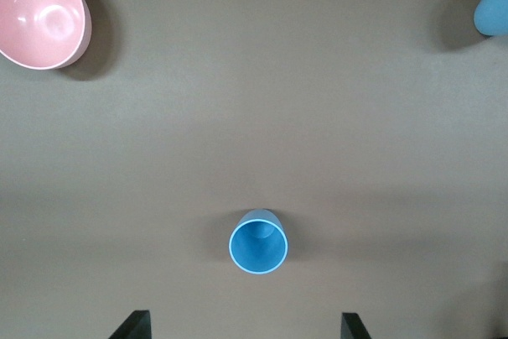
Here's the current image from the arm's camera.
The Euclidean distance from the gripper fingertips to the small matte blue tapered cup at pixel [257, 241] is 37 cm.
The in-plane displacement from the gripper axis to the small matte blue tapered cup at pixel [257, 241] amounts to 1 cm to the left and 5 cm down.
